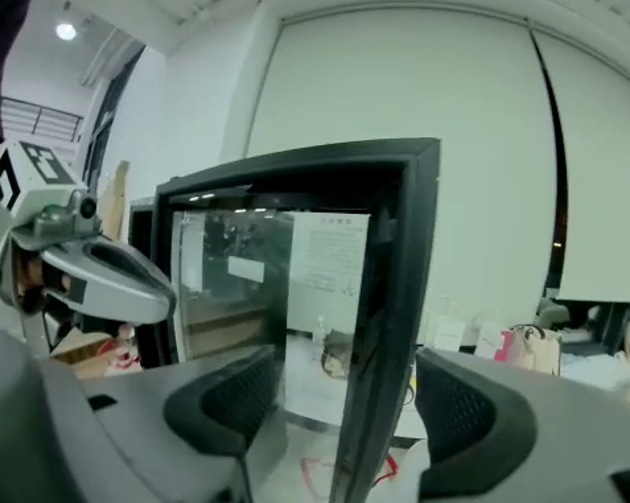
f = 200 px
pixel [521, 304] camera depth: 68.9 cm
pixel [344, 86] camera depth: 91.6 cm
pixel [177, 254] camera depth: 33.2 cm
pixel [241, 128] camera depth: 105.7 cm
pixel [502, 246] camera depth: 72.3 cm
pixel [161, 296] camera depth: 12.7 cm
